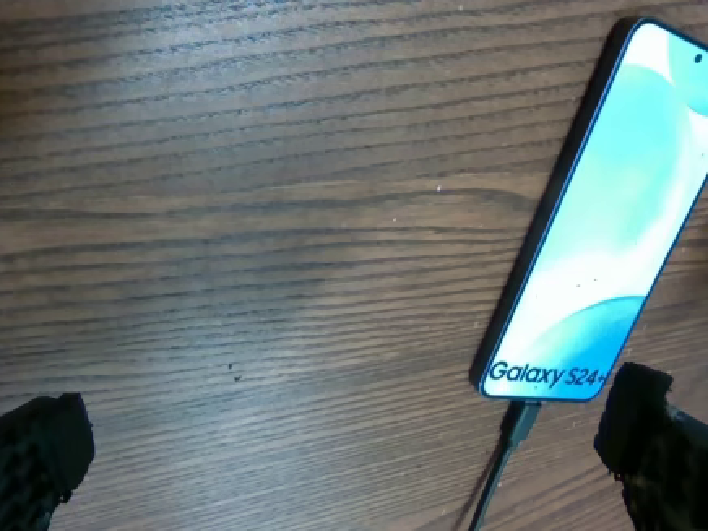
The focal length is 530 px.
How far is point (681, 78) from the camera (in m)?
0.20
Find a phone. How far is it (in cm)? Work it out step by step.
Pixel: (669, 90)
Edge pixels: (513, 399), (692, 39)
Apparent span = sqrt((692 - 513)^2 + (399 - 39)^2) = 402 px
Actual span ≈ 15.7 cm
Distance from the camera = focal length * actual span / apparent span = 530 * 15.7 / 402 = 20.7 cm
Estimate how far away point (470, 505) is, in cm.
25.9
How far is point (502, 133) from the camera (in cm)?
18.7
